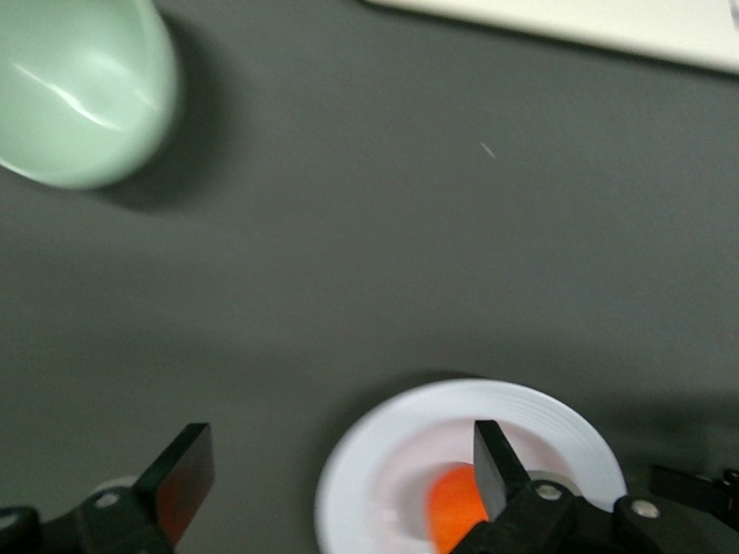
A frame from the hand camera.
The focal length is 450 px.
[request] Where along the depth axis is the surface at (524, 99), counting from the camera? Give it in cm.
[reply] about 30.5 cm
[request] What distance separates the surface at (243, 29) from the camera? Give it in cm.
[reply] about 30.0 cm
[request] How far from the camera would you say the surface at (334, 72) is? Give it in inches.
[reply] about 12.0 in
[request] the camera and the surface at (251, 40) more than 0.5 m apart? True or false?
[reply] false
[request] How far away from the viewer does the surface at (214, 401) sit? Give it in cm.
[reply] about 35.1 cm
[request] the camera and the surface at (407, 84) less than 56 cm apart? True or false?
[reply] true
